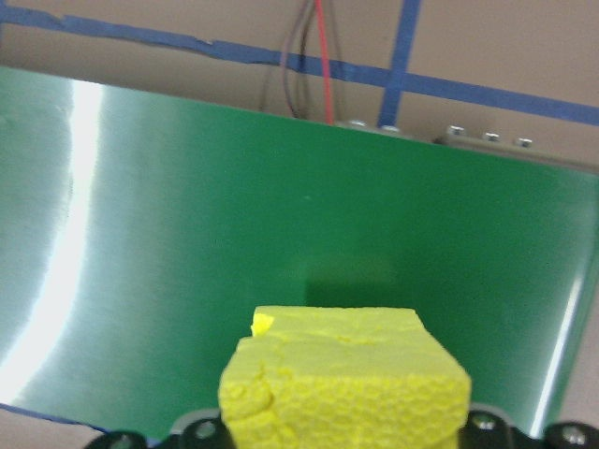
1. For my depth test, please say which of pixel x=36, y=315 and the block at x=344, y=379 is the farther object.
Pixel x=36, y=315.
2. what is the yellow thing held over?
a shiny green panel
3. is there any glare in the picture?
yes, there are bright white streaks of glare on the shiny green surface.
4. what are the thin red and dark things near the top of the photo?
they look like a pair of thin wires.
